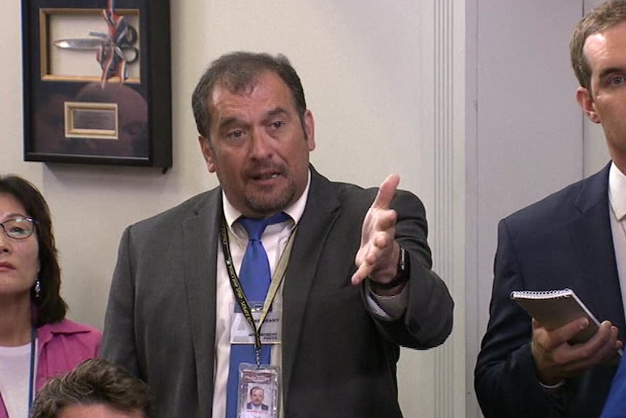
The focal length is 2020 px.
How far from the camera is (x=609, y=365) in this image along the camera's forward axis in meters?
3.99

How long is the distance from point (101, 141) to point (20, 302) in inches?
21.6

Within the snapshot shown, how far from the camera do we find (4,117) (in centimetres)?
658

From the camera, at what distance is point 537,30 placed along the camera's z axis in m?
5.25

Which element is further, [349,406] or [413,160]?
[413,160]

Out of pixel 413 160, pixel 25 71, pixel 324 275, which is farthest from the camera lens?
pixel 25 71

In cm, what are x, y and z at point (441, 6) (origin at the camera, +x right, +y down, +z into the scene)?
(33, -51, 514)

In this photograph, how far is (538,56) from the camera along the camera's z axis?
5251mm

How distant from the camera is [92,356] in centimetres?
603

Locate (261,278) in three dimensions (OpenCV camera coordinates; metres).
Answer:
(-0.12, 0.15, 4.49)

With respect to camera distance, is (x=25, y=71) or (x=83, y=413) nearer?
(x=83, y=413)

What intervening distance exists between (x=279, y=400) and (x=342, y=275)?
31 cm

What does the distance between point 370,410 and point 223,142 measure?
2.22ft

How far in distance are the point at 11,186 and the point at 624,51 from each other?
2.58 meters

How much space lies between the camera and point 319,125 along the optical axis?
5631 millimetres

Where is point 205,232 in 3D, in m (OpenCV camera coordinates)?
(-0.25, 0.05, 4.62)

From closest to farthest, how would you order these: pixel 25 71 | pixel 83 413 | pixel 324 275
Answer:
pixel 83 413
pixel 324 275
pixel 25 71

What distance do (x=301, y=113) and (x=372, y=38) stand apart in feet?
3.08

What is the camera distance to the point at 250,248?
14.9 feet

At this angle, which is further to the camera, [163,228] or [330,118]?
[330,118]

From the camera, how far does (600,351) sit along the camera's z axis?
3834 millimetres

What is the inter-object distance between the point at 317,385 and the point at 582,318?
80 centimetres

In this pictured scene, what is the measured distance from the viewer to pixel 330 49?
5.56 m
